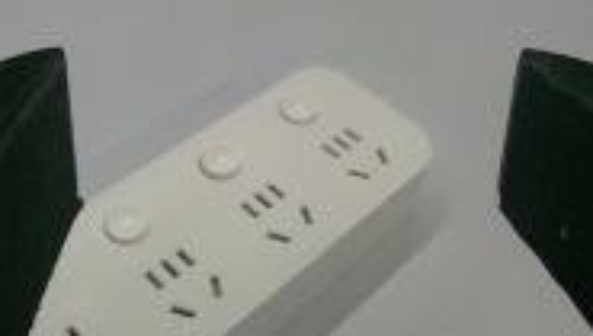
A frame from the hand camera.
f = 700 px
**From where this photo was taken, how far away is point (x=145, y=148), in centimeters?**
29.3 cm

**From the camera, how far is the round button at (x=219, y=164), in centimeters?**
24.8 cm

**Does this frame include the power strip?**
yes

